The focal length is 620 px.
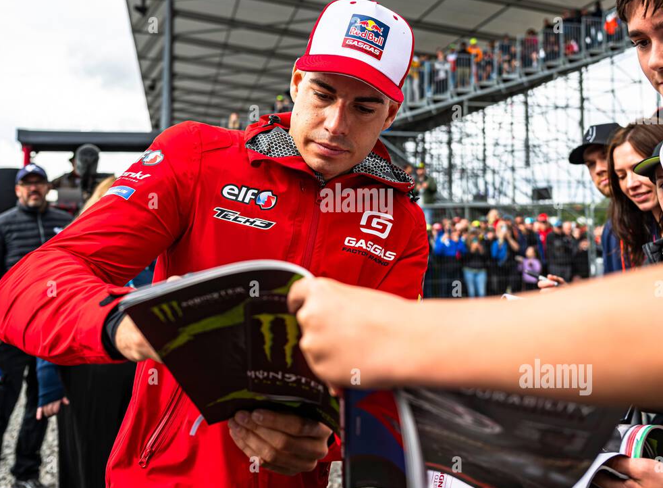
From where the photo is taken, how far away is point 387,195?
1692 millimetres

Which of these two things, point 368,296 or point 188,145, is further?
point 188,145

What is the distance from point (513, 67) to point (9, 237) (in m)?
16.3

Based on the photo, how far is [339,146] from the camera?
155cm

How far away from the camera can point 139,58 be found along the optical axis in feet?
70.2

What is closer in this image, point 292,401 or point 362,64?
point 292,401

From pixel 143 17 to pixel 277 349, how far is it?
708 inches

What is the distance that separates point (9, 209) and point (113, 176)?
68.6 inches

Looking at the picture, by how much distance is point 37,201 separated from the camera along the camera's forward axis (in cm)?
474

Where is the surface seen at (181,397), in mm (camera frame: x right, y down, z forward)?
(-331, 338, 1383)

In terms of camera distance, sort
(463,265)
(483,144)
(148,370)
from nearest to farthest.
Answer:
(148,370)
(463,265)
(483,144)

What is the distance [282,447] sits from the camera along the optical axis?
3.56 ft

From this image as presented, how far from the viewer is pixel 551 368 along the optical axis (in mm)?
615

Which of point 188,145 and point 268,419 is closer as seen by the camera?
point 268,419

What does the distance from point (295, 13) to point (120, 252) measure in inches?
661

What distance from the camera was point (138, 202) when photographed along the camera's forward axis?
1392 mm

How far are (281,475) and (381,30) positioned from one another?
113cm

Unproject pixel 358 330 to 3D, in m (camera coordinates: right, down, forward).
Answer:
(0.03, 0.09, 0.67)

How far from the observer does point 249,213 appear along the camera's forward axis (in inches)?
59.4

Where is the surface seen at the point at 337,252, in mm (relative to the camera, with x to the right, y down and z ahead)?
(17, 21, 1562)

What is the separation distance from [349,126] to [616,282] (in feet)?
3.38

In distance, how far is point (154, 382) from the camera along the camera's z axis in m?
1.43

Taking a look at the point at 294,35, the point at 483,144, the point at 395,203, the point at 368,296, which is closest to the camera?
the point at 368,296
